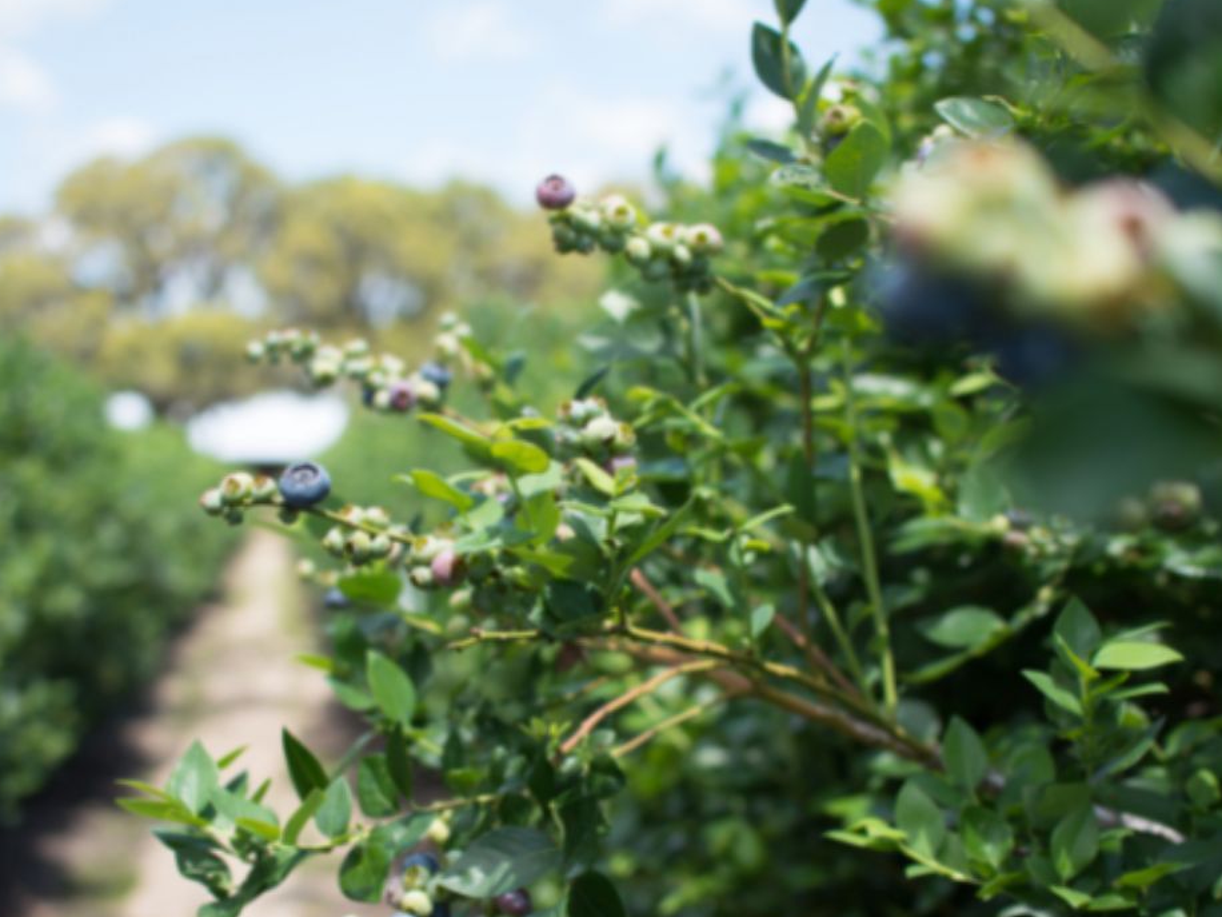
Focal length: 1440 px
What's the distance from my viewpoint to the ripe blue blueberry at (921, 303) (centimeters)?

18 cm.

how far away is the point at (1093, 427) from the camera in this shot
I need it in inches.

Maybe 6 in.

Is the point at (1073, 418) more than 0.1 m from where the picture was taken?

Yes

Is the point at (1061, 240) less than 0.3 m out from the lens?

Yes

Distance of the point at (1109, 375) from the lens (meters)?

It's roughly 0.16 m from the lens.

